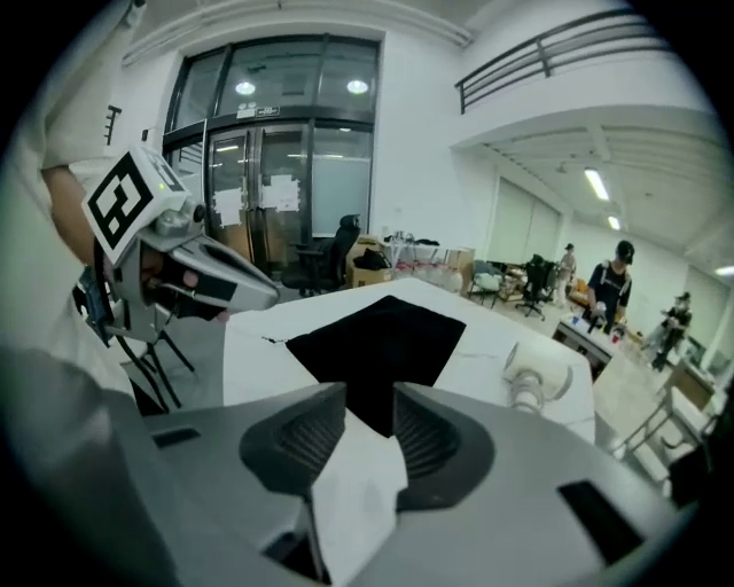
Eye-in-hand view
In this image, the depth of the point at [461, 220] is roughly 8.4ft.
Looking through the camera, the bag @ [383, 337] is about 1.2ft away.
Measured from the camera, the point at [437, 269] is 7.2ft away.
